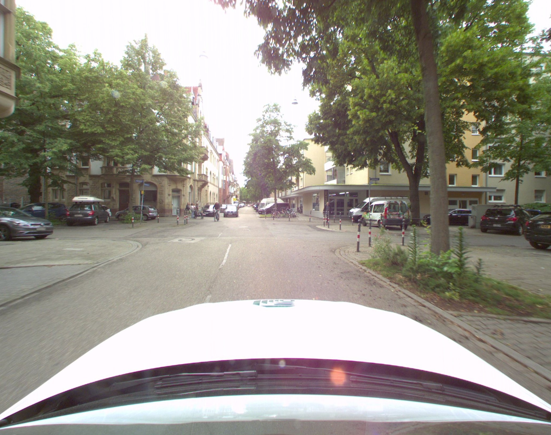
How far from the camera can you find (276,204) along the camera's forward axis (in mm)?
32069

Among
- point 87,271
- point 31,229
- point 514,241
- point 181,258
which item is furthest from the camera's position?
point 514,241

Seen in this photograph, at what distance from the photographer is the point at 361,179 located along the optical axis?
27751mm

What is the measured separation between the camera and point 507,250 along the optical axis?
8997 mm

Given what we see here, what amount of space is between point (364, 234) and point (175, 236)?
30.7 feet

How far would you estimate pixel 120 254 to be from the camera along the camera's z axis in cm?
793

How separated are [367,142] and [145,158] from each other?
16.1 meters

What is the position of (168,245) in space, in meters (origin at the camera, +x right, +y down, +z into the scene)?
(-3.98, 1.01, 9.52)

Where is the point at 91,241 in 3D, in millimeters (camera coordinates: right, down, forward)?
(-7514, 948, 10413)

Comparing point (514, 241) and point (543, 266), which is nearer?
point (543, 266)

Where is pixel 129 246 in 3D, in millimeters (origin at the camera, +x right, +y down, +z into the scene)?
(-5365, 1045, 9398)

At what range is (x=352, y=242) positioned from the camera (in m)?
10.7

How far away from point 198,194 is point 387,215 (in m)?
26.4

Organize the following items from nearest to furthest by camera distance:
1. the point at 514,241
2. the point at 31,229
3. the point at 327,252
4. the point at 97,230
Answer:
the point at 327,252 < the point at 31,229 < the point at 514,241 < the point at 97,230

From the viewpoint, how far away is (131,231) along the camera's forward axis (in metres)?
13.8

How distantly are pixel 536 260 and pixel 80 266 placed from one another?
11671 millimetres

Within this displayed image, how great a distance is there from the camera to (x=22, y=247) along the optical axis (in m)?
8.32

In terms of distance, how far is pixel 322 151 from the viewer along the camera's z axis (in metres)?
42.2

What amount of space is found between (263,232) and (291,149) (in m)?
18.3

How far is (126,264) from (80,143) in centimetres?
1663

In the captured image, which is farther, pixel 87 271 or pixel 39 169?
pixel 39 169

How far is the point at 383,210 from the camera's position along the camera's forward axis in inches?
608

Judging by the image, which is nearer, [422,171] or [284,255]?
[284,255]
